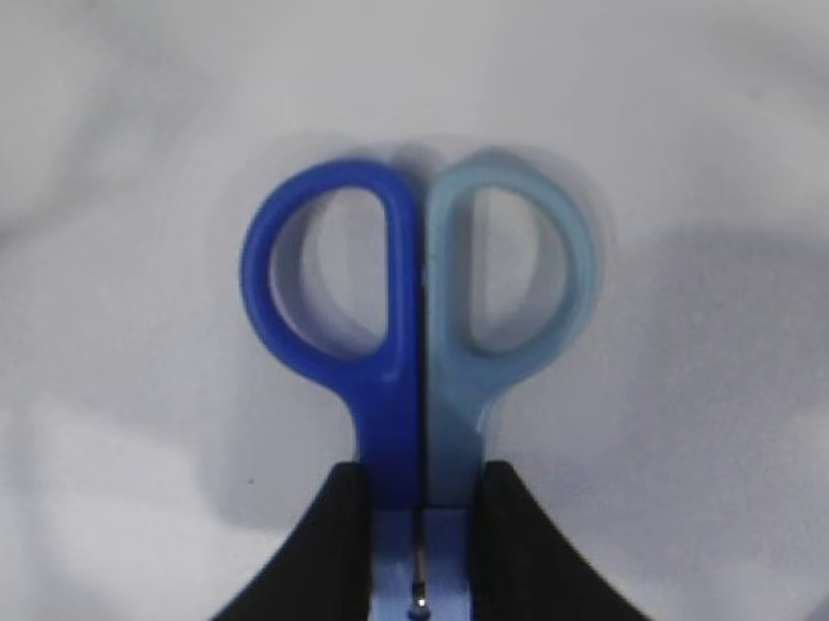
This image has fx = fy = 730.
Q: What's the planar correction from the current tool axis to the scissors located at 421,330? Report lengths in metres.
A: 0.001 meters to the right, 0.027 meters up
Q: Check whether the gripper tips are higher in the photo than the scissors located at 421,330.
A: no
